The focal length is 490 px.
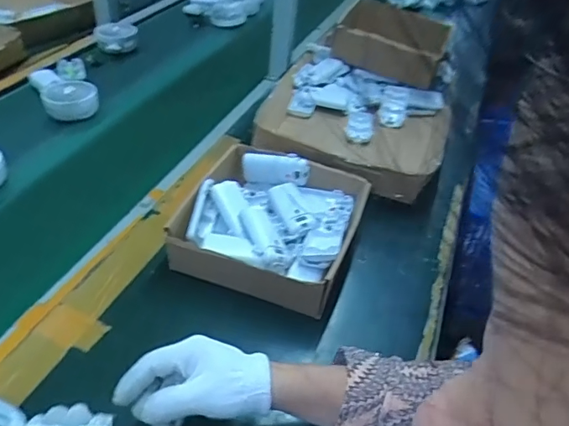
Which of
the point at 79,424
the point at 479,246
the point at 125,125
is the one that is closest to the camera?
the point at 79,424

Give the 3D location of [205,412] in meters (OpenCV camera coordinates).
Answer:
(-0.064, 0.161, 0.395)

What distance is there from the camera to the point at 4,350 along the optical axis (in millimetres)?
497

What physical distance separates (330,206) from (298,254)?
10.9 centimetres

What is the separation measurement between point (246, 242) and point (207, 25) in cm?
83.4

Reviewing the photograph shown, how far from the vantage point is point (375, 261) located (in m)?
0.66

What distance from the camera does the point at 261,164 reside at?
0.69 meters

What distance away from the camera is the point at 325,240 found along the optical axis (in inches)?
24.70

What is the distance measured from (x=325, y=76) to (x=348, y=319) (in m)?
0.57

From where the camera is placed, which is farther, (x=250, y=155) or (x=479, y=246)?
(x=479, y=246)

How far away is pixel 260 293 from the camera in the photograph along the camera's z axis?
573 millimetres

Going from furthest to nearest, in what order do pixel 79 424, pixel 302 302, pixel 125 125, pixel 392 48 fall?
pixel 125 125 → pixel 392 48 → pixel 302 302 → pixel 79 424

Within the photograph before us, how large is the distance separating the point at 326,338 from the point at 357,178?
9.35 inches

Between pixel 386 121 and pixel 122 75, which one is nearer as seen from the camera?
pixel 386 121

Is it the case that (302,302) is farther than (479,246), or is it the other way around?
(479,246)

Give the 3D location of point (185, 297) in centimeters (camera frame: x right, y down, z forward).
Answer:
(-12.2, 10.4, 60.2)

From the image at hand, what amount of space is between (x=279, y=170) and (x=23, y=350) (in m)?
0.38

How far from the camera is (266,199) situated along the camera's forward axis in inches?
26.95

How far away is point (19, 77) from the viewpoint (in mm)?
901

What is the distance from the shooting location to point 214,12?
4.092 feet

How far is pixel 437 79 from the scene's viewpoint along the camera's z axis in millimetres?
1031

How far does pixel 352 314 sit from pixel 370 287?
0.196 ft

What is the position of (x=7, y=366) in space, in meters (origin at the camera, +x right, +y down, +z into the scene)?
(-0.279, 0.154, 0.491)
